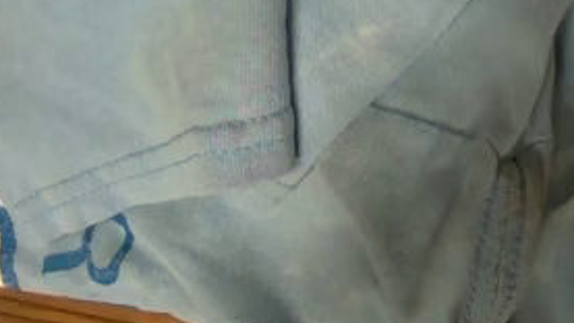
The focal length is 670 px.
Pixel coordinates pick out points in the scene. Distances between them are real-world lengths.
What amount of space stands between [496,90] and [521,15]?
17 mm

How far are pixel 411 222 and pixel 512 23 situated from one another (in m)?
0.051

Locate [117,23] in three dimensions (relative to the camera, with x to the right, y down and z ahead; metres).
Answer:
(-0.045, -0.037, 0.188)

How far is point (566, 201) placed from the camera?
0.137 m

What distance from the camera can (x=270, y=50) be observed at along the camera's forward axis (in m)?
0.162

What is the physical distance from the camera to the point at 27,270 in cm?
23.5

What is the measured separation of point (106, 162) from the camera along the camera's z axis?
0.205 meters

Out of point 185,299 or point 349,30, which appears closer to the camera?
point 349,30

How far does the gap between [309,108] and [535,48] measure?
0.057m

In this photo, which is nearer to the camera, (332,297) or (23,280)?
(332,297)

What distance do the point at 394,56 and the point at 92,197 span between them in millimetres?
105

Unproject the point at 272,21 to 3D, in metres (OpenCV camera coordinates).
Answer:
(-0.003, -0.033, 0.161)

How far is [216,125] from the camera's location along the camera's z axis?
0.172m

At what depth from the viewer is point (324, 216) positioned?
17.8 cm

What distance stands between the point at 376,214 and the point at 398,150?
17 millimetres

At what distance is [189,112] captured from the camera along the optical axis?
177 millimetres

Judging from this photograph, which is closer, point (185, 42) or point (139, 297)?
point (185, 42)

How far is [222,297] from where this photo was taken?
0.199 meters

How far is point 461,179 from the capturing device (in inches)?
5.69

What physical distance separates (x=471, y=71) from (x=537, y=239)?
39mm

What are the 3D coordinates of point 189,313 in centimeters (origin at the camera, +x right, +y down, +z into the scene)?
(-2.8, 4.5, 20.9)

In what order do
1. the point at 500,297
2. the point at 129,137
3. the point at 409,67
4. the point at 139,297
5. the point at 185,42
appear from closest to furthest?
the point at 500,297 < the point at 409,67 < the point at 185,42 < the point at 129,137 < the point at 139,297

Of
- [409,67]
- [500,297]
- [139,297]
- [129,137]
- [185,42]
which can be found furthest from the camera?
[139,297]
